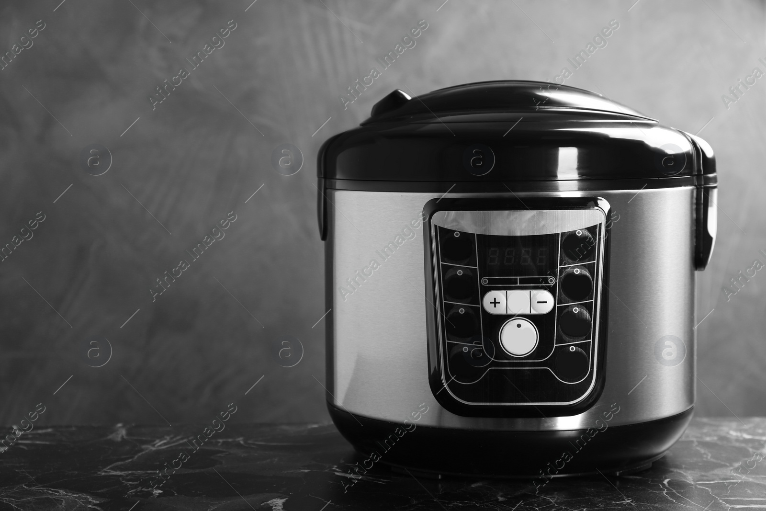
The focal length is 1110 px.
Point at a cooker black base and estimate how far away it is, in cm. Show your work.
Pixel: (511, 449)
Edge pixels: (339, 430), (667, 449)
Size in the image = √((667 - 339)² + (449 - 430)²) = 329 px
Real size ≈ 23.6 cm
Depth = focal length · real size / size in the image = 1110 · 23.6 / 329 = 79.6 cm
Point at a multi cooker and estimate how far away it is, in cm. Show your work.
Pixel: (514, 280)
Edge pixels: (468, 473), (557, 87)
Size in the image = √((557 - 468)² + (473 - 87)²) = 396 px
Real size ≈ 28.1 cm
Depth = focal length · real size / size in the image = 1110 · 28.1 / 396 = 78.8 cm
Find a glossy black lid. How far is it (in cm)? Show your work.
Pixel: (510, 139)
Edge pixels: (326, 141), (709, 148)
Size in the image = √((709 - 326)² + (148 - 141)²) = 383 px
Real size ≈ 27.1 cm
Depth = focal length · real size / size in the image = 1110 · 27.1 / 383 = 78.5 cm
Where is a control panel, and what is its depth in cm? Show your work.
Pixel: (516, 305)
Edge pixels: (507, 414), (525, 200)
Size in the image = √((525 - 507)² + (414 - 200)²) = 215 px
Real size ≈ 15.0 cm
Depth = focal length · real size / size in the image = 1110 · 15.0 / 215 = 77.4 cm
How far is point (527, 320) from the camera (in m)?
0.771
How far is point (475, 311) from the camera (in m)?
0.777
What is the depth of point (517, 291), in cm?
77.1
